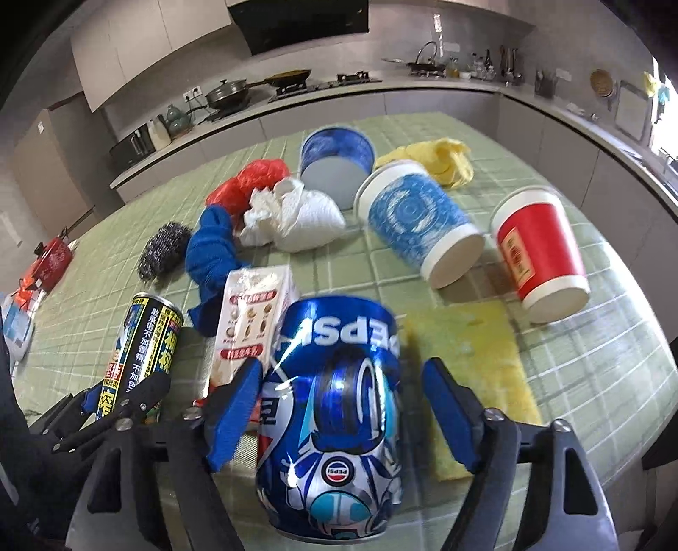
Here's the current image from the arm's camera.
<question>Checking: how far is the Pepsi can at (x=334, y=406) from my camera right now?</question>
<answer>83mm or so.</answer>
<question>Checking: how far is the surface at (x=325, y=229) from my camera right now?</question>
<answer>199mm or so.</answer>
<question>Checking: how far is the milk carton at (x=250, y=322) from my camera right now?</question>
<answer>141mm or so.</answer>
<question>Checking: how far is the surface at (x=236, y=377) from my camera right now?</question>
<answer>91mm or so.</answer>
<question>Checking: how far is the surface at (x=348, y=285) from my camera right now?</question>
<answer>191mm or so.</answer>
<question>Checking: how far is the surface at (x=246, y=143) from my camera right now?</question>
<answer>1311mm or so.</answer>
